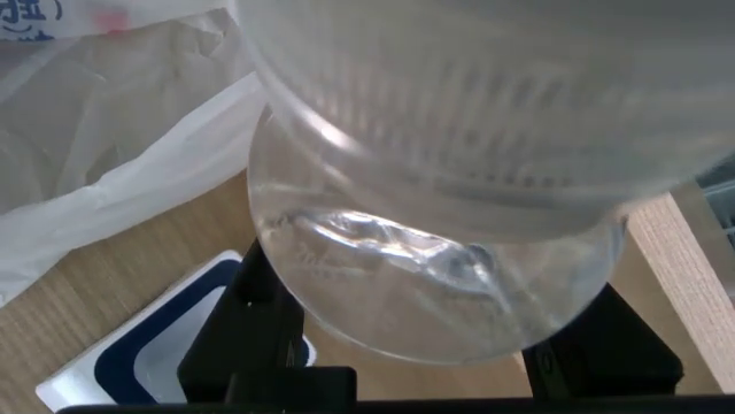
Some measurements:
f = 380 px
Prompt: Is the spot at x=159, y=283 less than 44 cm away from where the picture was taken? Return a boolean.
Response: true

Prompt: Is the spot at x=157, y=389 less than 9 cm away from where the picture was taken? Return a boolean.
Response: false

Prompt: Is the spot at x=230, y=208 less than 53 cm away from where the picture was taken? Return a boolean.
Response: true

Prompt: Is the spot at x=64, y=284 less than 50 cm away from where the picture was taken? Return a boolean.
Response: true

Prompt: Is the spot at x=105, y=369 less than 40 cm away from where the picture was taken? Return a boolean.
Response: true

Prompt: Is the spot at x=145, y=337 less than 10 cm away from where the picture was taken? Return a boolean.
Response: false

